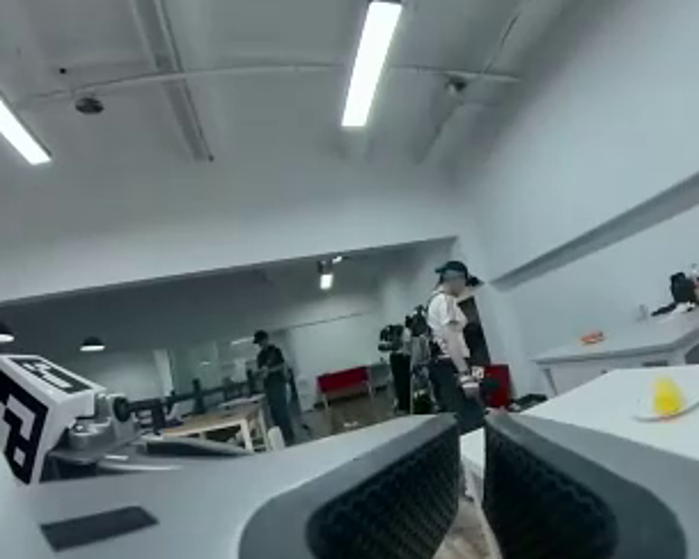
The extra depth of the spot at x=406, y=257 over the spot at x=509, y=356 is 2.36 metres.
